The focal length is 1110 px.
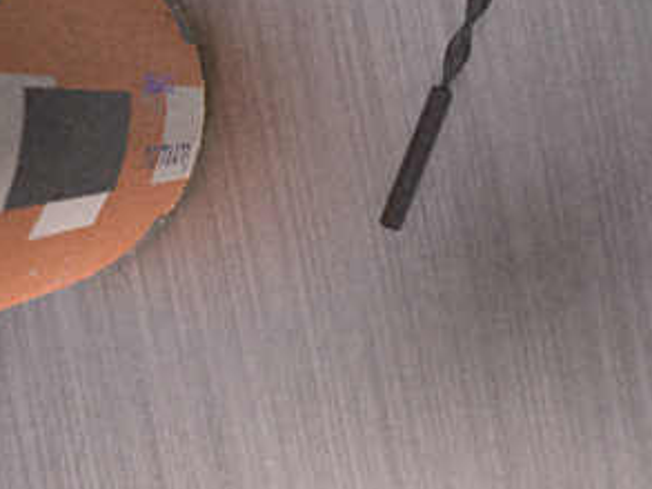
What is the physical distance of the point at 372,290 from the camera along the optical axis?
7.99 inches

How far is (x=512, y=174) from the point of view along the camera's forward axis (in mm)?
196

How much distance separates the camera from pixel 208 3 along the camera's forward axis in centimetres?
20.2

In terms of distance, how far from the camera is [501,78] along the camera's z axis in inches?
7.64

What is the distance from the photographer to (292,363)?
0.207 metres

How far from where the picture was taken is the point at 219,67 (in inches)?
8.00

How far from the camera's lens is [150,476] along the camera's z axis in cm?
21.4

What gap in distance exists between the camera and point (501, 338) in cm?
20.0

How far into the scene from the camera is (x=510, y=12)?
0.192m
